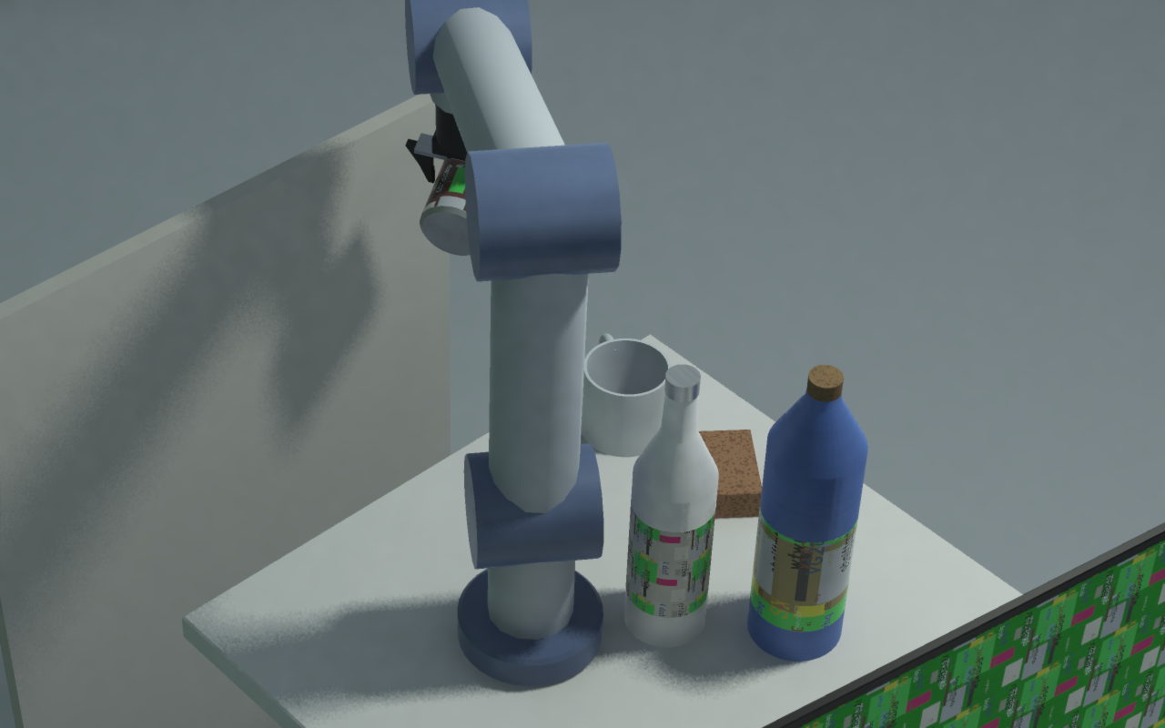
<question>Is the separation between the bottle at pixel (807, 522) and the camera under 3 ft?</question>
<answer>no</answer>
<question>Is the separation between the mug at pixel (623, 395) and the camera under 6 ft?</question>
<answer>no</answer>
<question>Is the separation between the box at pixel (734, 472) and the camera under 20 ft?</question>
<answer>yes</answer>
<question>Is the separation between the spot at pixel (353, 457) and the camera under 20 ft?</question>
<answer>yes</answer>
